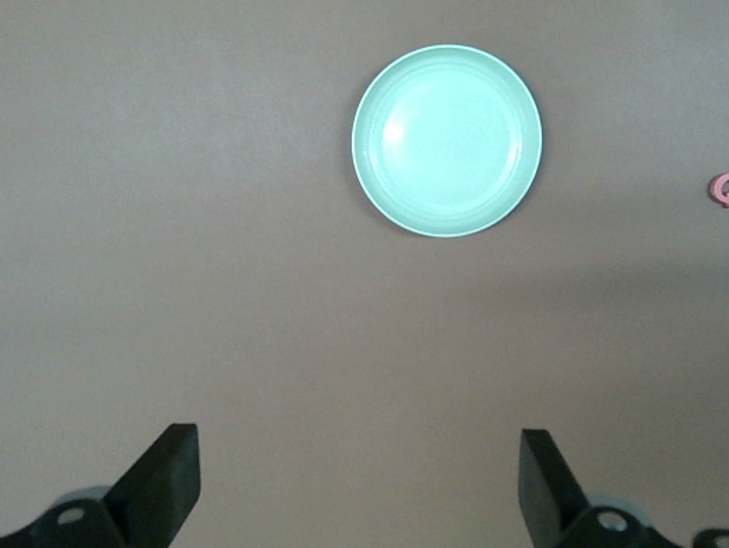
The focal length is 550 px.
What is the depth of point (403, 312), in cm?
63.2
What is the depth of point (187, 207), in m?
0.622
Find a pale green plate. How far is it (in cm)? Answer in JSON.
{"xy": [448, 131], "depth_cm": 59.2}
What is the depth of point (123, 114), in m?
0.608
